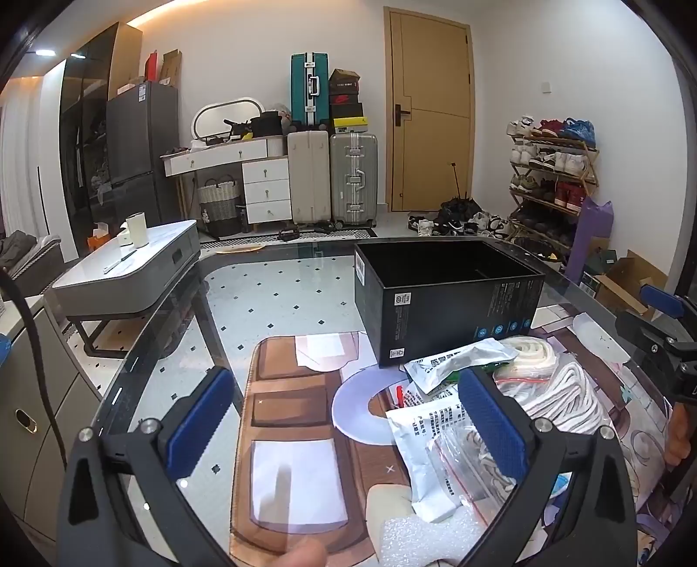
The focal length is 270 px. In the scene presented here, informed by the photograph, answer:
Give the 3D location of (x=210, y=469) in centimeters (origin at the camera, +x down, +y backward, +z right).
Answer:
(12.4, -13.5, -9.4)

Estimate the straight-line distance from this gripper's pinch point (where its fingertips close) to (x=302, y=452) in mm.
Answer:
80

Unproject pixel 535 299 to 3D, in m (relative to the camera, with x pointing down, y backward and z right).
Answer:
(0.011, -0.221, 0.190)

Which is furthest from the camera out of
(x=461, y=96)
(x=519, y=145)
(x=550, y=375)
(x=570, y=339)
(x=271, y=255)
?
(x=461, y=96)

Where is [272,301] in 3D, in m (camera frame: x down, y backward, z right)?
(0.017, -0.352, -0.101)

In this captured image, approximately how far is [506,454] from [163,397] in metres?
0.272

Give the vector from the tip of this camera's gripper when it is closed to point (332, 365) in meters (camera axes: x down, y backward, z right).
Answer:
(0.031, -0.094, -0.012)

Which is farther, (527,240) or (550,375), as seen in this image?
(527,240)

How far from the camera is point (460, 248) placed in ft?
1.020

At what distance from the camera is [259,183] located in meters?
1.756

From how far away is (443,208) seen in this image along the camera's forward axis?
224.2 centimetres

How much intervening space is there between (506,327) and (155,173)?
2.278 m

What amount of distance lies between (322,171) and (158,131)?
1.423 m

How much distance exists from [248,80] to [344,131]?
1048 mm

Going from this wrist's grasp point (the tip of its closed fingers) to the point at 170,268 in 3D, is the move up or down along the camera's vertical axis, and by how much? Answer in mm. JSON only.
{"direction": "up", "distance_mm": 114}

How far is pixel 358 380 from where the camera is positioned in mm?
209

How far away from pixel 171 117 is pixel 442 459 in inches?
104.79

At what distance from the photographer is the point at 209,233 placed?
1.983 m

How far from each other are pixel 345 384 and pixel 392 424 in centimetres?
7.2

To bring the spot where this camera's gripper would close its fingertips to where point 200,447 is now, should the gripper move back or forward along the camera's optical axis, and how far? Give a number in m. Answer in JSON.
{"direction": "back", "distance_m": 0.064}

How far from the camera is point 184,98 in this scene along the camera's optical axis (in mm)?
1618

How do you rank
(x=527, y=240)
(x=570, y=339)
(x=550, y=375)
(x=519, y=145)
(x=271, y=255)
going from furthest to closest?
(x=519, y=145), (x=527, y=240), (x=271, y=255), (x=570, y=339), (x=550, y=375)

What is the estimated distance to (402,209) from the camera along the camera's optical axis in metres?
2.467

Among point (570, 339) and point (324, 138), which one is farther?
point (324, 138)

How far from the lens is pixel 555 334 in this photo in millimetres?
242

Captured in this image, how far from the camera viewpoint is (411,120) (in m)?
2.033

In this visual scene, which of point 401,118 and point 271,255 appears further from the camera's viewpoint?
point 401,118
